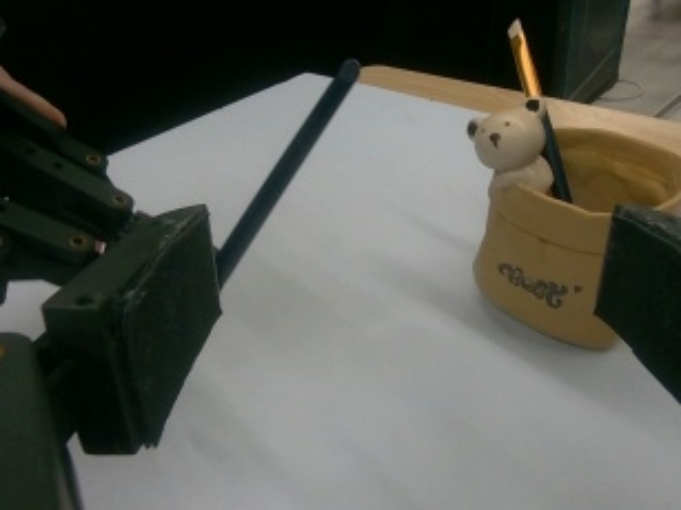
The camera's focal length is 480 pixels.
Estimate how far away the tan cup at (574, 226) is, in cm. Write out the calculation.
True size ≈ 9.6 cm
Opposite edges: (524, 320), (624, 135)
Size in pixels = √((624 - 524)² + (320 - 135)²) = 210 px
Depth = focal length · true size / size in pixels = 480 · 9.6 / 210 = 21.9 cm
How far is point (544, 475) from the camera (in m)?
0.179
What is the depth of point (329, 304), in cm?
26.7
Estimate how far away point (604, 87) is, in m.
1.985
